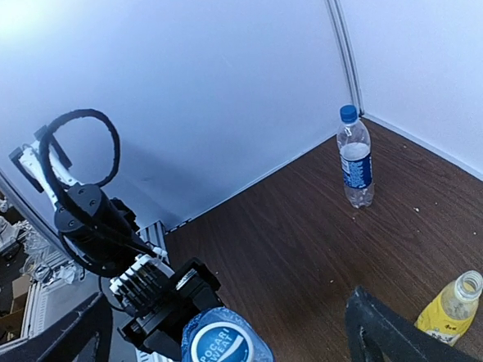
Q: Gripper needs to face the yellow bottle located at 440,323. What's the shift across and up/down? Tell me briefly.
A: About 9.1 inches to the right and 6.0 inches down.
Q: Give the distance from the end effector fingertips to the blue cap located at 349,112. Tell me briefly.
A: Close to 16.6 inches.
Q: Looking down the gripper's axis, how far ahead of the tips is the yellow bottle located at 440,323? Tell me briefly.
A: Close to 2.2 inches.
